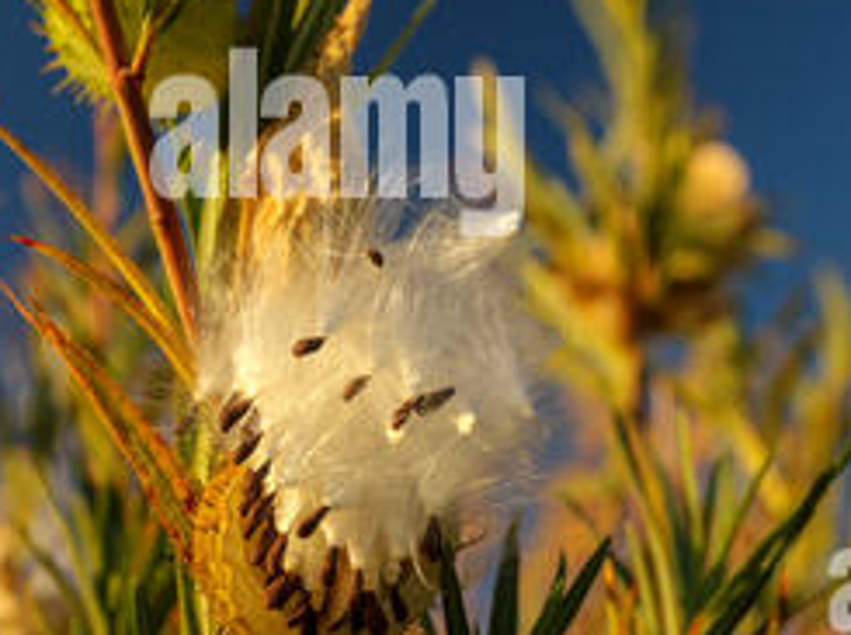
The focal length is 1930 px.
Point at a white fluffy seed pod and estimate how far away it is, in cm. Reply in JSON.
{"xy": [376, 383], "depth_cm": 31.0}
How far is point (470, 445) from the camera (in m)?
0.311
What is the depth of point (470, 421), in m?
0.308
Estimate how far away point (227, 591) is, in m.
0.306
